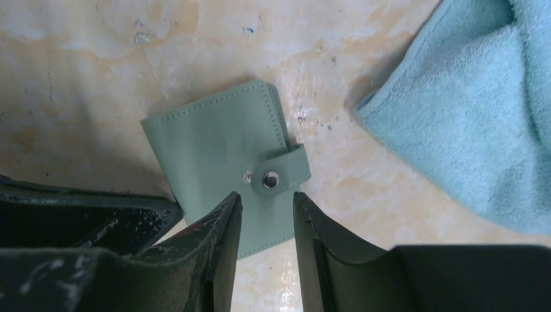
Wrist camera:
From the hand's current position, the light blue towel located at <458, 110> is to the right.
Ignoring sideways offset, the light blue towel located at <458, 110> is ahead of the fingertips along the approach axis by 5.9 centimeters.
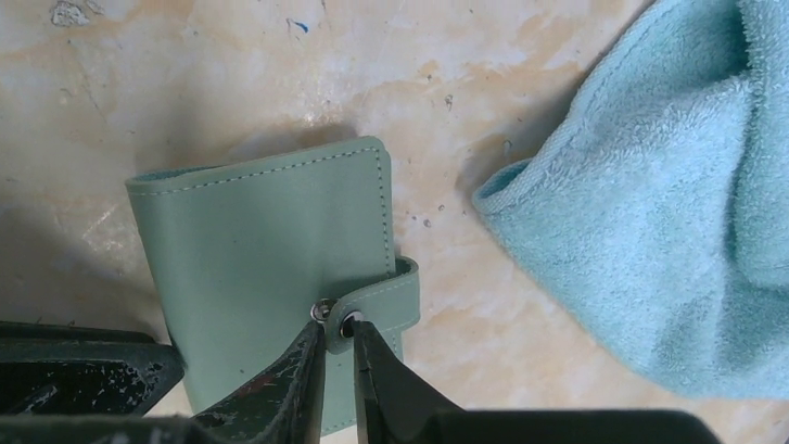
From the hand's current position, the light blue towel located at <651, 216> is to the right.
Ignoring sideways offset, the light blue towel located at <651, 216> is ahead of the fingertips along the approach axis by 5.2 centimeters.
